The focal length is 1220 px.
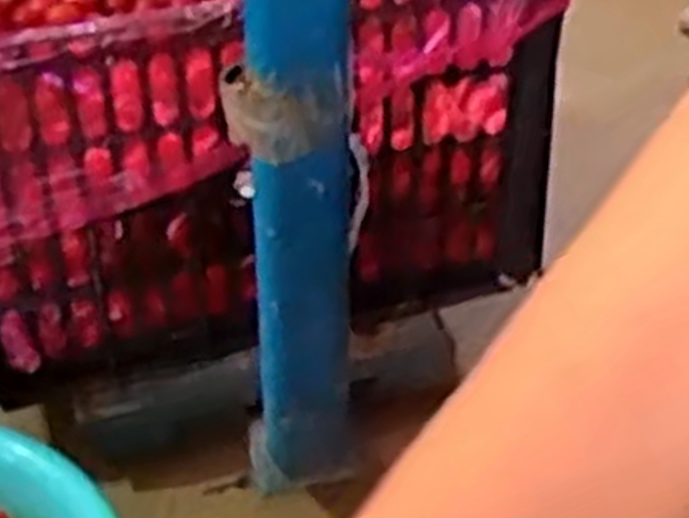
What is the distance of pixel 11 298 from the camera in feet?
2.869

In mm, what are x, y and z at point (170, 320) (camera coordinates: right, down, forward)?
(-136, 48, 952)

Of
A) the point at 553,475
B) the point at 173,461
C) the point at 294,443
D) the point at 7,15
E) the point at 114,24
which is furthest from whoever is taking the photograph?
the point at 7,15

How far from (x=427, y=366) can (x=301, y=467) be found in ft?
0.527

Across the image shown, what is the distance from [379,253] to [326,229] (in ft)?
0.685

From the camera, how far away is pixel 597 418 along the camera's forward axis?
1.017 ft

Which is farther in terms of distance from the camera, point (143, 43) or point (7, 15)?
point (7, 15)

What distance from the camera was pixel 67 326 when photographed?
90.6 cm

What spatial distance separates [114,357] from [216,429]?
0.352 ft

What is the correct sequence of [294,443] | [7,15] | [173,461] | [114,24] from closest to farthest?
[114,24], [294,443], [173,461], [7,15]

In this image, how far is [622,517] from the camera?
0.314 meters

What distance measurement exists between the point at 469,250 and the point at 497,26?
0.687 feet

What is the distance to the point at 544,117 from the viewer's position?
0.958 metres

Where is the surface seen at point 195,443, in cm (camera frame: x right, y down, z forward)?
(-11.6, 14.4, 95.8)

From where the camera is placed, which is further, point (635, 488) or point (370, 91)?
point (370, 91)

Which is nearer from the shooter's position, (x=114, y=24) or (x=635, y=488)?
(x=635, y=488)

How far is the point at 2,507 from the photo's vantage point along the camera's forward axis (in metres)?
0.805

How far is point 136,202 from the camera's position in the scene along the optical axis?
85.2 centimetres

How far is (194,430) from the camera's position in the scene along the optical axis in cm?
95.1

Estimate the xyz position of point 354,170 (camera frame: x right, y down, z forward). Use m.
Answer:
(0.006, -0.054, 0.742)

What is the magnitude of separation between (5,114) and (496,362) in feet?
2.308

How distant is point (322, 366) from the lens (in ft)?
2.745
